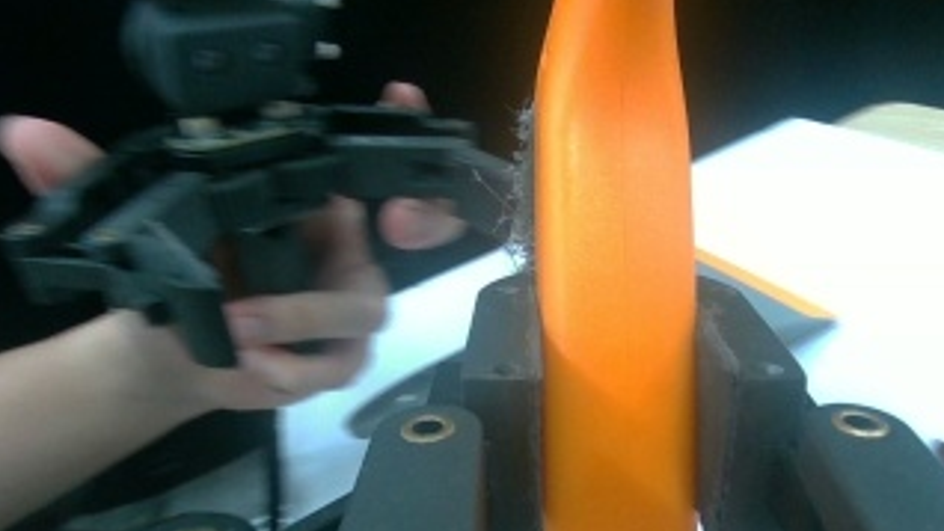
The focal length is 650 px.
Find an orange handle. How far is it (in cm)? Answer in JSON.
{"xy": [613, 129], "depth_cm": 7.7}
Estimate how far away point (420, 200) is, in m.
0.23
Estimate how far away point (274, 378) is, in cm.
25.6
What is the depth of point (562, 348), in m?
0.09
